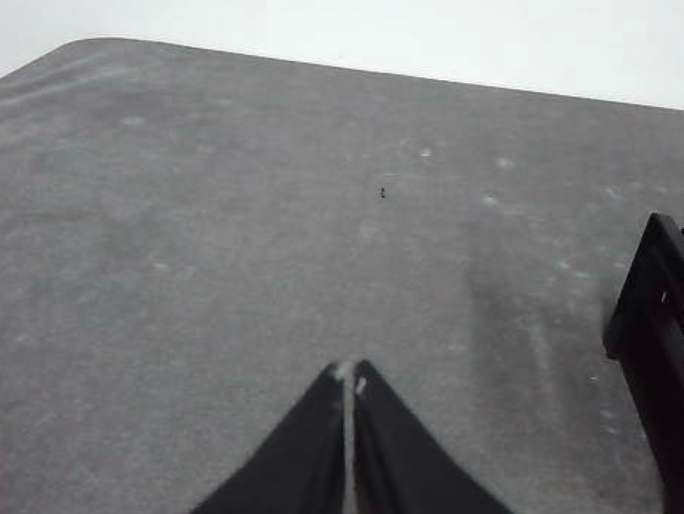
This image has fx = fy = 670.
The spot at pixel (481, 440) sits 0.290 m from the camera.
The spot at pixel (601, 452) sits 0.291 m from the camera.
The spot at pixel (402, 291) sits 0.376 m from the camera.
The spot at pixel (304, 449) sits 0.092 m from the camera.
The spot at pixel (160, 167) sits 0.478 m from the camera.
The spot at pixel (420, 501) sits 0.079 m from the camera.
